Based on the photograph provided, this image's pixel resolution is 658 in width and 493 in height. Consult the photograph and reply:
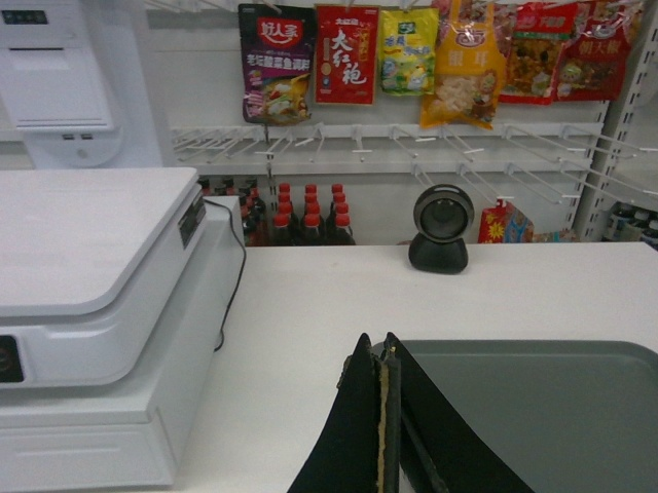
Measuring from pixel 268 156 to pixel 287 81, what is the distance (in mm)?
206

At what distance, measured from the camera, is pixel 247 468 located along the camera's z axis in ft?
1.209

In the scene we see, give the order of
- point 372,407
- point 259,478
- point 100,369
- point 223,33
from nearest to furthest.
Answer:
point 372,407 → point 100,369 → point 259,478 → point 223,33

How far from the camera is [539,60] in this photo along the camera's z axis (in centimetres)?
97.6

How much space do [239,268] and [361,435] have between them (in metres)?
0.583

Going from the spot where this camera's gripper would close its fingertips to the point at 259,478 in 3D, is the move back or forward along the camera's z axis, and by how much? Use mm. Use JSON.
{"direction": "forward", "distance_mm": 261}

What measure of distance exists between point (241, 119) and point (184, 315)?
77.5cm

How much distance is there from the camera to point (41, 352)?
277mm

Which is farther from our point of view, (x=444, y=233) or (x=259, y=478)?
(x=444, y=233)

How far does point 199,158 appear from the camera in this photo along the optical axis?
1090 mm

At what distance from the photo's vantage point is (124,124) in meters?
0.542

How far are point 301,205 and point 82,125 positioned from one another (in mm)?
635

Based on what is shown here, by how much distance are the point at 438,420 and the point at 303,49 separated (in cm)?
100.0

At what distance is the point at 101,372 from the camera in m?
0.288

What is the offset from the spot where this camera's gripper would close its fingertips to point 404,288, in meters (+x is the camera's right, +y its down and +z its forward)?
(0.089, 0.028, 0.522)

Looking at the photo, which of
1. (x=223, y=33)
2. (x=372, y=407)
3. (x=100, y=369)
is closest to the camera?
(x=372, y=407)

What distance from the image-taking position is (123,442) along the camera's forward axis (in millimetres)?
310

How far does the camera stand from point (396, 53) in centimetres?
95.3

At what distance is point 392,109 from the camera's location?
3.446 ft

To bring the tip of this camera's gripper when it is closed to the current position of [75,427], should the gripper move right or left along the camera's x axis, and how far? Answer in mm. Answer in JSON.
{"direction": "left", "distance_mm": 201}

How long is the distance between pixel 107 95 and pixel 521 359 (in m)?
0.590

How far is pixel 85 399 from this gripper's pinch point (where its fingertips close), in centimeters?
29.1

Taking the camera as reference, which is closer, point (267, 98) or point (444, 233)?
point (444, 233)

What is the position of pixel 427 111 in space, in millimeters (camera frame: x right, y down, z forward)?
(218, -356, 1032)

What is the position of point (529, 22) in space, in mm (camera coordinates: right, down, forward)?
(431, -528, 938)

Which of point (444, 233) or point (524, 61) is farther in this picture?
point (524, 61)

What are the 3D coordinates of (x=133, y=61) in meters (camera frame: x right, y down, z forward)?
(-0.256, -0.241, 0.513)
